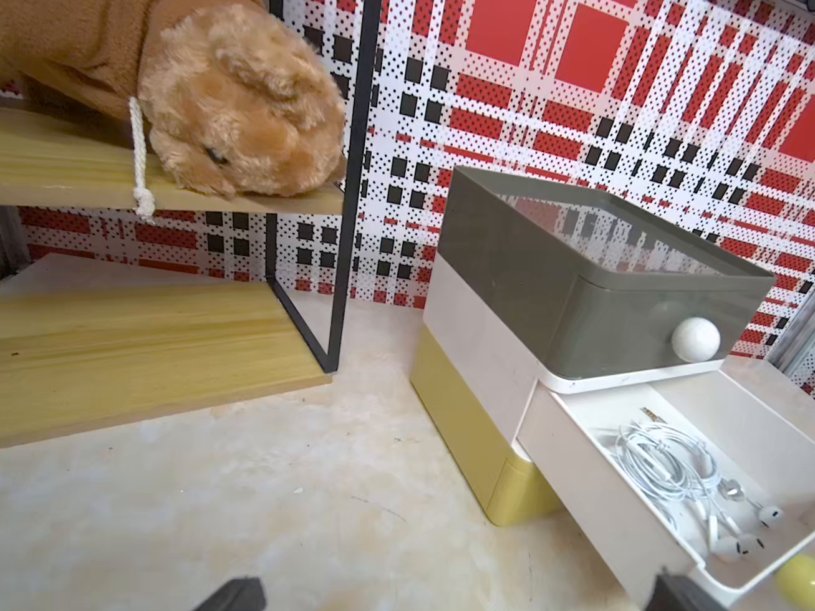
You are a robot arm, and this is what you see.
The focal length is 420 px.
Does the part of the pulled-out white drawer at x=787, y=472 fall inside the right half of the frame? Yes.
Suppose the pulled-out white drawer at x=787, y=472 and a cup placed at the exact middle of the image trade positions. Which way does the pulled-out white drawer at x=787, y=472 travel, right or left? Left.
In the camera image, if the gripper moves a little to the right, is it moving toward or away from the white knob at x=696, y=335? Toward.
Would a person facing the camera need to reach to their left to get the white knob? Yes.
